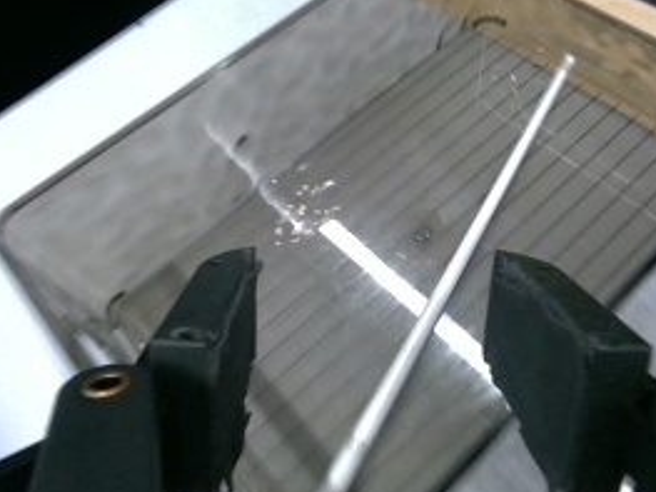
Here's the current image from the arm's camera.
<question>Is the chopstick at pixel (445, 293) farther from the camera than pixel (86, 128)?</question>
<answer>nope</answer>
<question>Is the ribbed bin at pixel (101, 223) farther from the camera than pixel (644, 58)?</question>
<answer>nope</answer>
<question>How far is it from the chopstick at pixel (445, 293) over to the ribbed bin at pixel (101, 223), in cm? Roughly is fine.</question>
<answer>Approximately 14 cm.</answer>
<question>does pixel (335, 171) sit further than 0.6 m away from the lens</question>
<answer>nope</answer>
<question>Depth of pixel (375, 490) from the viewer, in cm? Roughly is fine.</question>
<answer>Approximately 20 cm.</answer>
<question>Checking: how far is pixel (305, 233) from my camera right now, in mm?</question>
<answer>Depth: 248 mm.</answer>
